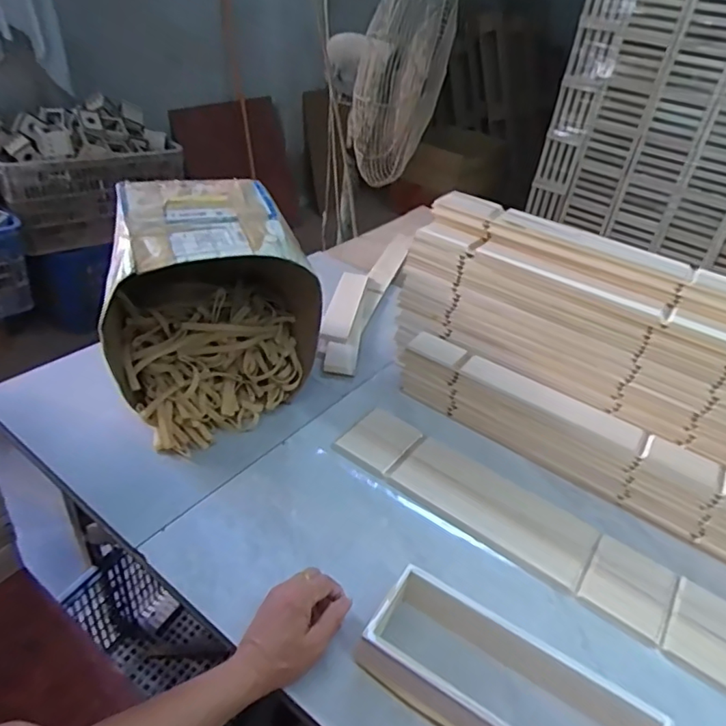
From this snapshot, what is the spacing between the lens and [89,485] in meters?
0.747

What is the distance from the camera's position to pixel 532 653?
0.578m

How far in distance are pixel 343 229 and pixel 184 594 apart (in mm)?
1329

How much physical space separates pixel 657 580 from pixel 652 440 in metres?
0.183

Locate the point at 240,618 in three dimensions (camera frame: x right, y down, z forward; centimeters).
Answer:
(-13.6, 28.2, 60.5)

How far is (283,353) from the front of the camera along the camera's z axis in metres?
0.878

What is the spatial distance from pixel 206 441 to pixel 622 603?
585 millimetres

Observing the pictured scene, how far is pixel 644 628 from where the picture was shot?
638mm

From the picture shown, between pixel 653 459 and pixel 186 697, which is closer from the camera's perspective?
pixel 186 697

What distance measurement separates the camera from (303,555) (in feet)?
2.166

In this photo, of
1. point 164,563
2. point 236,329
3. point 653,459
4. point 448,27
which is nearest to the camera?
point 164,563

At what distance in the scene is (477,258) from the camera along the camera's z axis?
2.765ft

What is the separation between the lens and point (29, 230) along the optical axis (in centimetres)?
181.1

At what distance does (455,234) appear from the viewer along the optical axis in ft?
2.988

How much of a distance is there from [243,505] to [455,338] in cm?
44.1

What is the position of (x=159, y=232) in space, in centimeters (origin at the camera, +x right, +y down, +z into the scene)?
(-27.2, -17.5, 73.2)

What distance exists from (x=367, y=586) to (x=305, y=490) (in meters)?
0.163

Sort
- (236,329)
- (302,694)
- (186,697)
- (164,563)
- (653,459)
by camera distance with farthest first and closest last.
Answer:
1. (236,329)
2. (653,459)
3. (164,563)
4. (302,694)
5. (186,697)

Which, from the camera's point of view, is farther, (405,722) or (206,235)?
(206,235)

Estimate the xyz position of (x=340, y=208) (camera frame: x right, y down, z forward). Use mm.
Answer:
(-70, -490, 1735)

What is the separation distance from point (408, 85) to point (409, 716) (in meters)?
1.334

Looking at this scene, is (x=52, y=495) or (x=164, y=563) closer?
(x=164, y=563)

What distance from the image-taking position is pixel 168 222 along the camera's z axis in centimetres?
76.2
